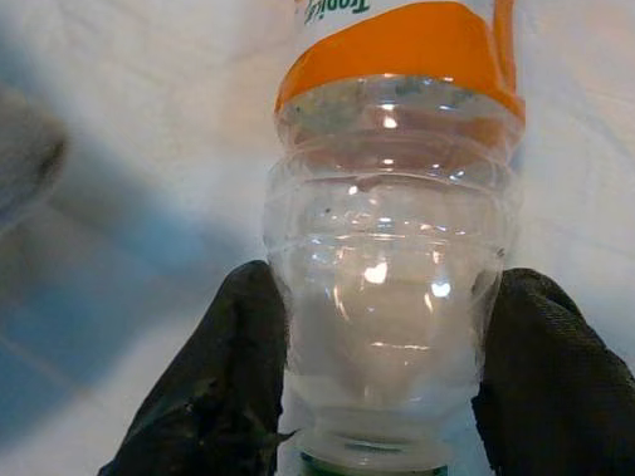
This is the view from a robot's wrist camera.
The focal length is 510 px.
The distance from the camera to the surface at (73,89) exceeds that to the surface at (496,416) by 6.5 centimetres.
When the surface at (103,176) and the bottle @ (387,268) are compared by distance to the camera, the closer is the bottle @ (387,268).
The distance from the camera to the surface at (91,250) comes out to 13.3 centimetres.
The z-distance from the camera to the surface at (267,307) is 9.0 centimetres.
